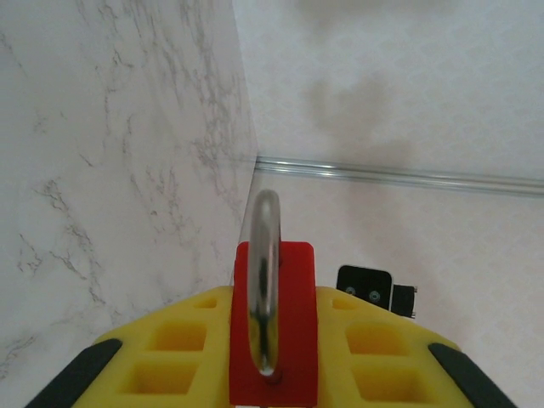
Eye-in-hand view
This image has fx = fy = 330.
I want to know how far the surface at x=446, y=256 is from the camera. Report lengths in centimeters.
78.6
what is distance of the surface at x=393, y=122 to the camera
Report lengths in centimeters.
72.4
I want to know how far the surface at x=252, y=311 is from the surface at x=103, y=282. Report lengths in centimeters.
26.5
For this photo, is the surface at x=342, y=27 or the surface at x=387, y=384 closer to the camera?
surface at x=387, y=384
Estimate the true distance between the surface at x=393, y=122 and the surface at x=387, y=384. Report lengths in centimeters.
73.7
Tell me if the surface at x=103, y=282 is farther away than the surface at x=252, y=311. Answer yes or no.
Yes
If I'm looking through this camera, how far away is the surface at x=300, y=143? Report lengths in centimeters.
84.7
